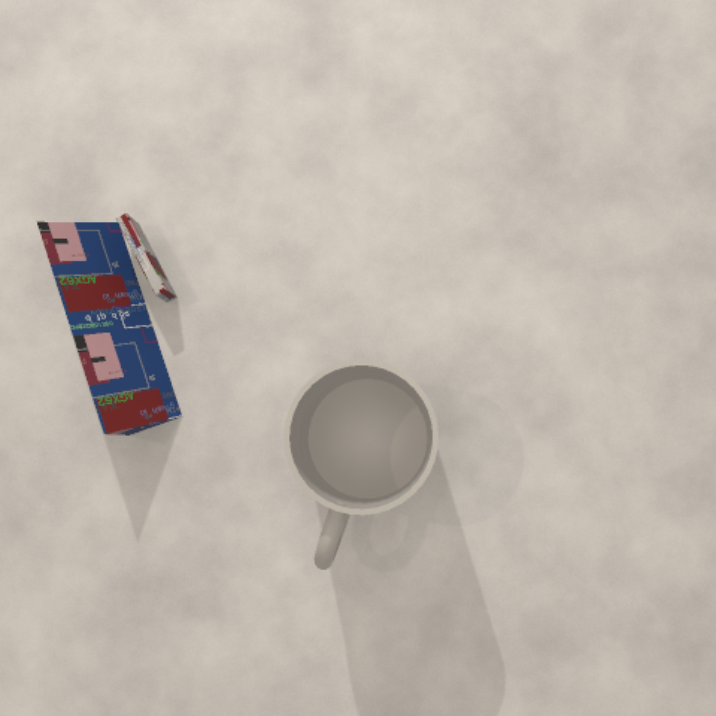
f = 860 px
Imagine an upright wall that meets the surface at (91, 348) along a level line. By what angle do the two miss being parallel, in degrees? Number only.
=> 37
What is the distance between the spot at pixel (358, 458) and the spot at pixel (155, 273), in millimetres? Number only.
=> 168
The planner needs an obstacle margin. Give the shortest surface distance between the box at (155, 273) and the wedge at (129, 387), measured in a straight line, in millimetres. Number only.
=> 5
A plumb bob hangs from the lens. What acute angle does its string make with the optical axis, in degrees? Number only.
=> 7
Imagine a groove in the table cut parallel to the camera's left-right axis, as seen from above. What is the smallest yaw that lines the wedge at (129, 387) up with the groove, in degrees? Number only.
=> 71
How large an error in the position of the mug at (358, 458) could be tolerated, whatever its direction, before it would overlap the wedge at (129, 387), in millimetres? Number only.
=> 78
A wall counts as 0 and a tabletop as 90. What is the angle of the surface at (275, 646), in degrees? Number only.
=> 90
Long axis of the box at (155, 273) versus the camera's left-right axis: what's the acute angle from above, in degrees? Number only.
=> 62
